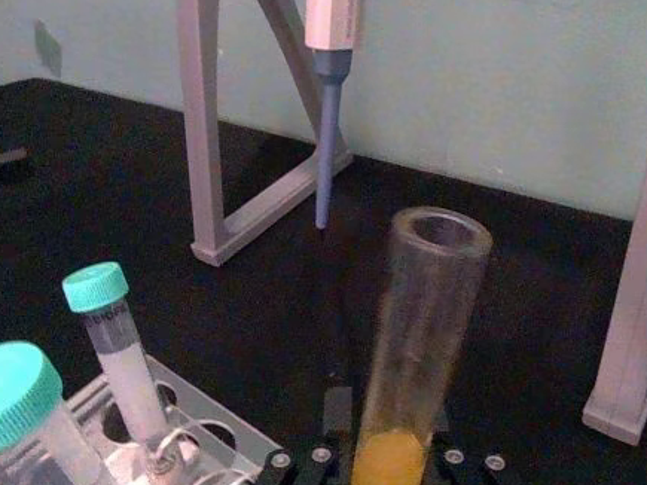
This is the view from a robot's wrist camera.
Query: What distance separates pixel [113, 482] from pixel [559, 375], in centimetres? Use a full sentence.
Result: The 3D distance between pixel [113, 482] and pixel [559, 375] comes to 21.9 cm.
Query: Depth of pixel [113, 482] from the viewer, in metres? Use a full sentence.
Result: From where the picture was taken, pixel [113, 482] is about 0.222 m away.
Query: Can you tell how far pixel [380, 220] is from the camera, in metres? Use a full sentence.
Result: The camera is separated from pixel [380, 220] by 0.440 m.
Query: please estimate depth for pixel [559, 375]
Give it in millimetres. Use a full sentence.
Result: In camera coordinates, pixel [559, 375] has a depth of 304 mm.
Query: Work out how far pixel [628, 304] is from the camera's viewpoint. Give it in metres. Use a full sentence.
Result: Relative to the camera, pixel [628, 304] sits at a depth of 0.244 m.
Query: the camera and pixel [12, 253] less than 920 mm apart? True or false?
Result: True.
